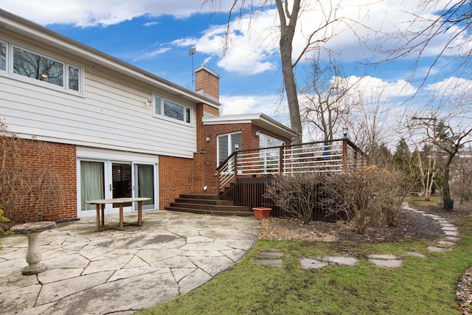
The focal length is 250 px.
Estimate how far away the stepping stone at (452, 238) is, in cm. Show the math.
Edges: (444, 237), (459, 239)
True span ≈ 33.1 cm
Span in the image = sqrt((459 - 444)^2 + (239 - 237)^2) = 15 px
Distance = focal length * true span / span in the image = 250 * 33.1 / 15 = 551.7 cm
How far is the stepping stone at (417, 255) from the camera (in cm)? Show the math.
Edges: (406, 253), (425, 256)
True span ≈ 32.6 cm
Span in the image = sqrt((425 - 406)^2 + (256 - 253)^2) = 19 px
Distance = focal length * true span / span in the image = 250 * 32.6 / 19 = 428.9 cm
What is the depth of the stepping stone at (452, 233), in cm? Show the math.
Edges: (444, 232), (458, 233)
True span ≈ 33.6 cm
Span in the image = sqrt((458 - 444)^2 + (233 - 232)^2) = 14 px
Distance = focal length * true span / span in the image = 250 * 33.6 / 14 = 600.0 cm
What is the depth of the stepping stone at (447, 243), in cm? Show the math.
Edges: (437, 241), (456, 244)
True span ≈ 36.7 cm
Span in the image = sqrt((456 - 437)^2 + (244 - 241)^2) = 19 px
Distance = focal length * true span / span in the image = 250 * 36.7 / 19 = 482.9 cm
